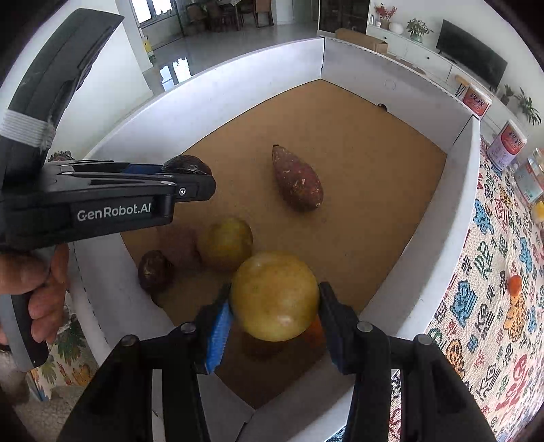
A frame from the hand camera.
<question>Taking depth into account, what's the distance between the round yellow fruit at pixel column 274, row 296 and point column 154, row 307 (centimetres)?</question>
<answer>14.5</answer>
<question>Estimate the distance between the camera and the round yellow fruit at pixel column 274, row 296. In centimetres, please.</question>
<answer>9.1</answer>
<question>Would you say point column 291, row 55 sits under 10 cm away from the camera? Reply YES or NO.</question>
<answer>NO</answer>
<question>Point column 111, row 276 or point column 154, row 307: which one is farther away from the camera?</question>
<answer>point column 154, row 307</answer>
